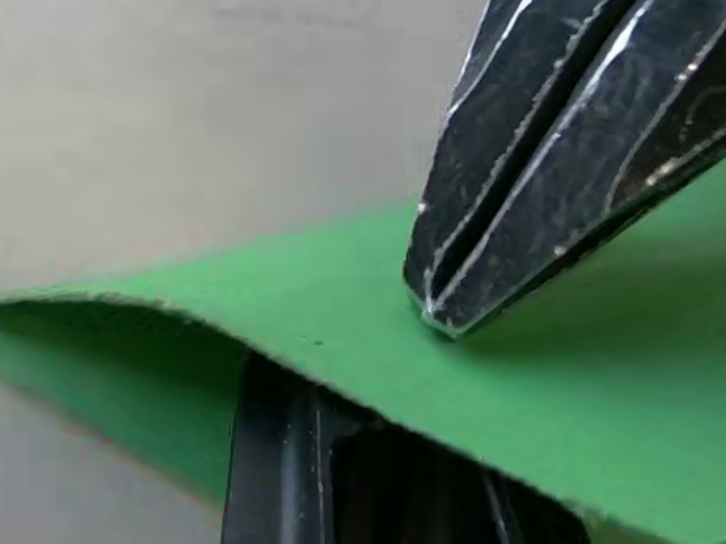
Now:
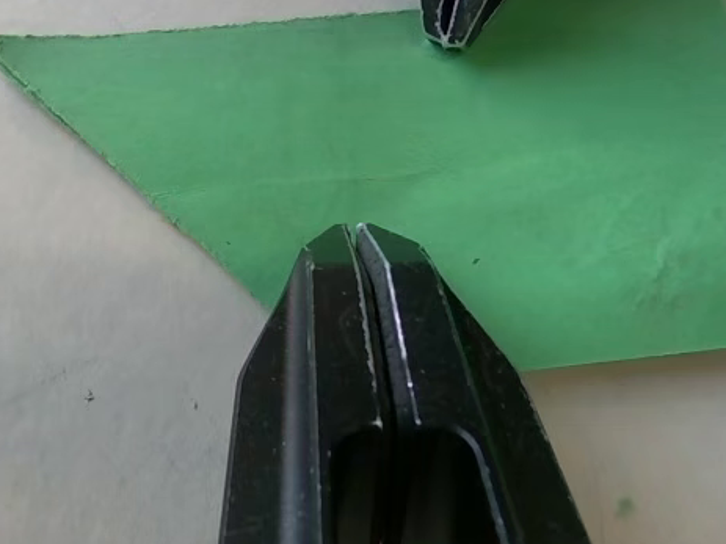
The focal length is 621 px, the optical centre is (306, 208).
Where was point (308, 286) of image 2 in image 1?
on the gripper
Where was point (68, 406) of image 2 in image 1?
out of view
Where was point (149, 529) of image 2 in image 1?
out of view
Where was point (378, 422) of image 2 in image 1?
on the gripper
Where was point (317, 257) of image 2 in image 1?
on the gripper
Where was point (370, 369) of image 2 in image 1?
on the gripper
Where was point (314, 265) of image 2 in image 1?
on the gripper
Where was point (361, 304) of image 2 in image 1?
on the gripper
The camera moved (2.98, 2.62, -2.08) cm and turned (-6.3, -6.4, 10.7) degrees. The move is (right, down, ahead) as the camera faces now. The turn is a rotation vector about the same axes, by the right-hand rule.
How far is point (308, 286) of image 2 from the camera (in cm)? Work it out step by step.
In image 1: it moves with the camera, so can't triangulate
Estimated depth ≈ 7.4 cm
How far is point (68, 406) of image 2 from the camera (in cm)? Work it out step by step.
In image 1: out of view, so can't triangulate
Estimated depth ≈ 9.9 cm
